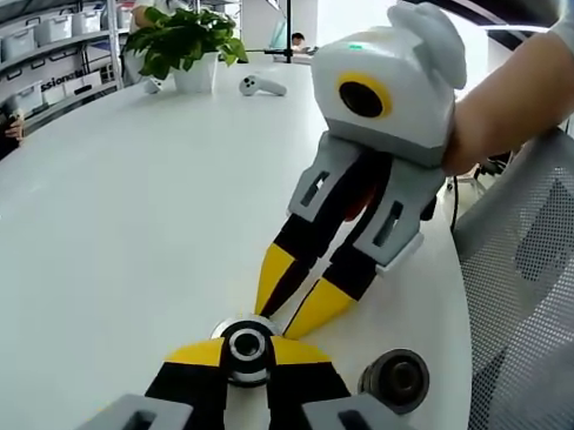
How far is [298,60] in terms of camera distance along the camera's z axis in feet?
9.126

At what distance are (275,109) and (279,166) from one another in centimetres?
26.5

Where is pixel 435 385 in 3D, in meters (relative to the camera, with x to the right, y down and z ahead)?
(0.105, 0.110, 0.115)

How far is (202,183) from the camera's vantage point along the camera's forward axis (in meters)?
0.264

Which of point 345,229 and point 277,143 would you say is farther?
point 277,143

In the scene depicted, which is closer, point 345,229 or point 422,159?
point 422,159

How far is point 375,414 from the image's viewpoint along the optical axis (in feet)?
0.169

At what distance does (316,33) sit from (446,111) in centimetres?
535.1

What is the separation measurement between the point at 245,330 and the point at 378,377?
0.078 metres

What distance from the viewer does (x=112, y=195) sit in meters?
0.237

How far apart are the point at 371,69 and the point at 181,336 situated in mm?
176

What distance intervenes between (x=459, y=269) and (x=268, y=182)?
22.3 cm

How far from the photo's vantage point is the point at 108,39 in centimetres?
158.1

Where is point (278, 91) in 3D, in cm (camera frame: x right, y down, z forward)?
(-1.6, -33.7, 61.8)

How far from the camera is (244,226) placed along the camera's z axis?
21.7cm

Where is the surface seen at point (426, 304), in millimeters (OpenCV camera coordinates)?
(113, 69, 167)

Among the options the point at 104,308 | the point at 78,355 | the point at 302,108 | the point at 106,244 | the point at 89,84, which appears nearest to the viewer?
the point at 78,355

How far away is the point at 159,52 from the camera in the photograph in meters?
0.511

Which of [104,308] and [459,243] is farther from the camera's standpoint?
[459,243]

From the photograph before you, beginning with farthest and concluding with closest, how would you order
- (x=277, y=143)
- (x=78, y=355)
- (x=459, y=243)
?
(x=277, y=143) > (x=459, y=243) > (x=78, y=355)

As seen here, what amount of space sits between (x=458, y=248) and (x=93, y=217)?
0.404 m

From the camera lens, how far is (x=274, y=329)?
0.126m

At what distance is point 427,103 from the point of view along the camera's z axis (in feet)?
0.293
